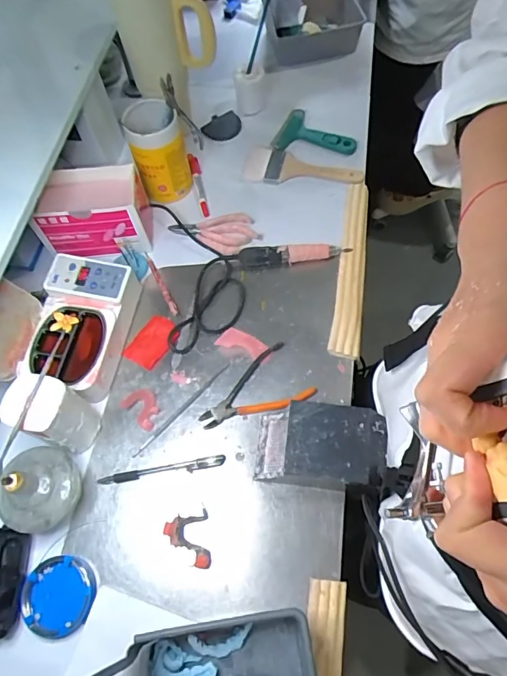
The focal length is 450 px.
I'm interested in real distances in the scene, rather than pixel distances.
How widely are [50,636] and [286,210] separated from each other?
0.65 m

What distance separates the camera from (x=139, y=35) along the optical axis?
64.2 centimetres

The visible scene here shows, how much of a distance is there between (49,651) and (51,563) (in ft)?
0.29

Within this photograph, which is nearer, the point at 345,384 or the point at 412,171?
the point at 345,384

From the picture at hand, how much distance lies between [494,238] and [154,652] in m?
0.50

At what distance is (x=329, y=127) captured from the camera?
0.79m

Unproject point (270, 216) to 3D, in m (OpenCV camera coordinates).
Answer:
(0.028, -0.199, 0.738)

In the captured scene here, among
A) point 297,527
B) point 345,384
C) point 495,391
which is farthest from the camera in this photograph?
point 345,384

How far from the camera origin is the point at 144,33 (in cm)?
64.0

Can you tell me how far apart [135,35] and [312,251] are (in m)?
0.40

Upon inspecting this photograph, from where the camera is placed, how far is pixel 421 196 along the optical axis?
4.901ft

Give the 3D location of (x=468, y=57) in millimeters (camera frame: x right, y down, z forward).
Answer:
(147, -192, 307)

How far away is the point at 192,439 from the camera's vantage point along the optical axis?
58.2cm

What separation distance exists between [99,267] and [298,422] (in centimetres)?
34.6

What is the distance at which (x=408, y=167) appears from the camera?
140.7cm

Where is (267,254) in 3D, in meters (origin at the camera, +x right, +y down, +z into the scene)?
(0.021, -0.125, 0.672)

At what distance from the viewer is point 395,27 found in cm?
104.3

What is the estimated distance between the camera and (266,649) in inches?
18.56

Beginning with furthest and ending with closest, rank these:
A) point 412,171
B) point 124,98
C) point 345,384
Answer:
1. point 412,171
2. point 124,98
3. point 345,384

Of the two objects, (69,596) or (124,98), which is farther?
(124,98)

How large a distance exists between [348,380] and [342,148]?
1.380ft

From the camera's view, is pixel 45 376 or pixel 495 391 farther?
pixel 45 376

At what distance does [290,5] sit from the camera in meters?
0.82
